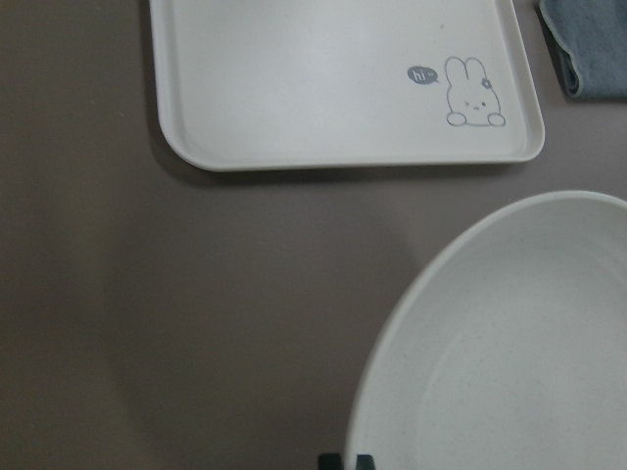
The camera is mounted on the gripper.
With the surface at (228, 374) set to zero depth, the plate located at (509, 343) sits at -7 cm.
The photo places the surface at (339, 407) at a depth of 28 cm.
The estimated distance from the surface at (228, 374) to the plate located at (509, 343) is 15 cm.
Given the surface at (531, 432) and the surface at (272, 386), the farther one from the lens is the surface at (272, 386).
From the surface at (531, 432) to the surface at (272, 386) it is 14 cm.
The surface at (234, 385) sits 26 cm from the camera.
